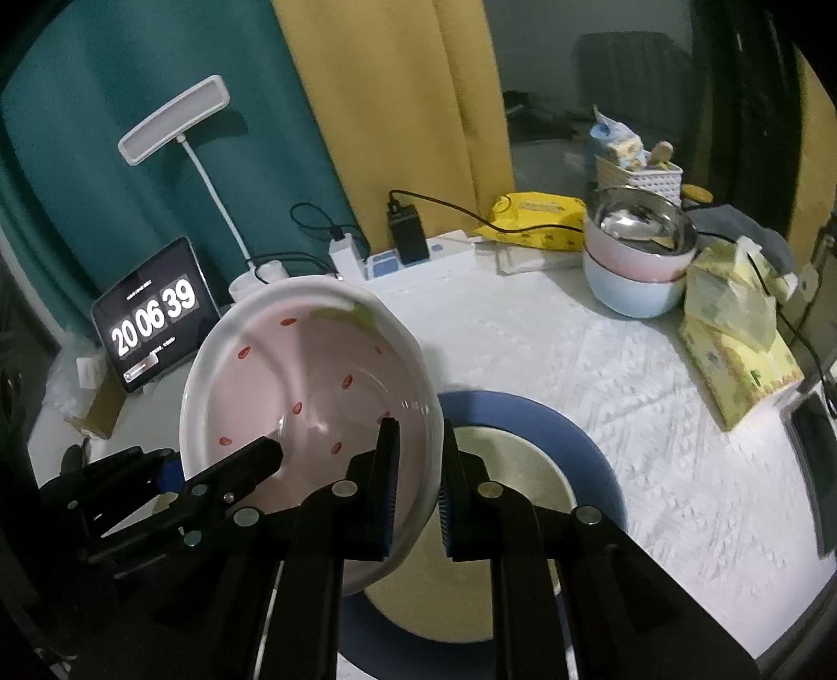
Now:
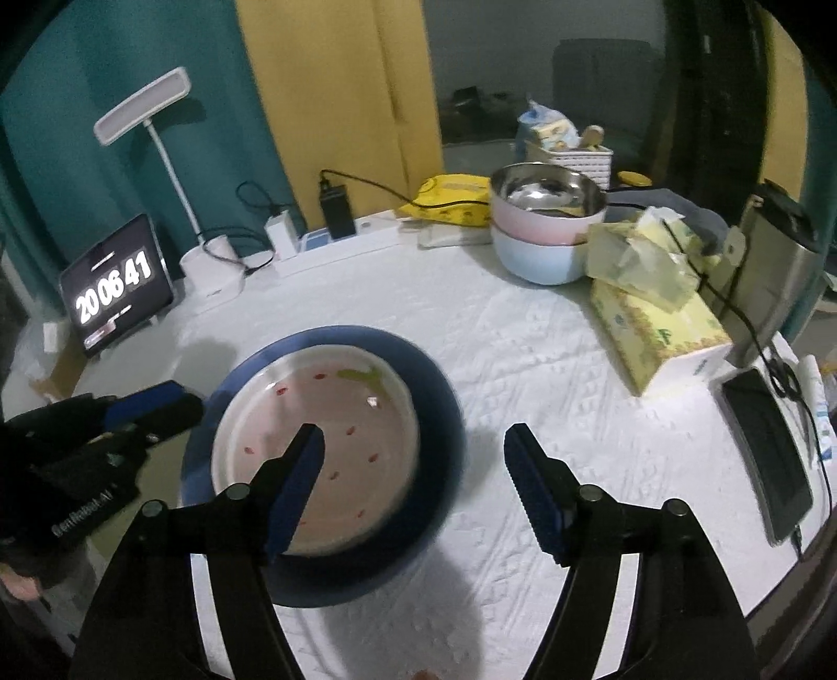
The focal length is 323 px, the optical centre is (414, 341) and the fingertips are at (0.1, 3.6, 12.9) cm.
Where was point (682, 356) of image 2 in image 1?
[769, 395]
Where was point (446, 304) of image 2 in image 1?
[541, 340]
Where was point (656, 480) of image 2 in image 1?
[740, 511]
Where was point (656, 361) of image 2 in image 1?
[748, 402]
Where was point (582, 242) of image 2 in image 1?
[678, 278]
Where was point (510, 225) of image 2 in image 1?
[609, 260]
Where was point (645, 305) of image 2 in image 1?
[737, 345]
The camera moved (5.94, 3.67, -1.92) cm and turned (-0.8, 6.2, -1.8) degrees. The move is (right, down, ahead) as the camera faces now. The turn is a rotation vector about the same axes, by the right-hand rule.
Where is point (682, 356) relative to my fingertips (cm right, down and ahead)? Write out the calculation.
In image 1: (769, 395)
Lens distortion: too large to triangulate
Depth: about 17.2 cm
Right of the camera: about 19.3 cm
Down from the camera: about 1.1 cm
From the fingertips = (right, down, depth) - fingertips = (19.3, 1.1, 17.2) - (0.1, 3.6, 12.9) = (19.2, -2.5, 4.3) cm
Between the fingers? no
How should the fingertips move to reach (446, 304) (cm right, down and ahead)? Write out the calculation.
In image 1: (541, 340)
Lens distortion: too large to triangulate
Depth: about 33.0 cm
Right of the camera = (x - centre x) * depth / focal length = (446 - 414) * 33.0 / 323 = 3.3 cm
Down from the camera = (y - centre y) * depth / focal length = (304 - 341) * 33.0 / 323 = -3.8 cm
From the fingertips = (right, down, depth) - fingertips = (3.3, -3.8, 33.0) - (0.1, 3.6, 12.9) = (3.2, -7.4, 20.1) cm
Between the fingers? no
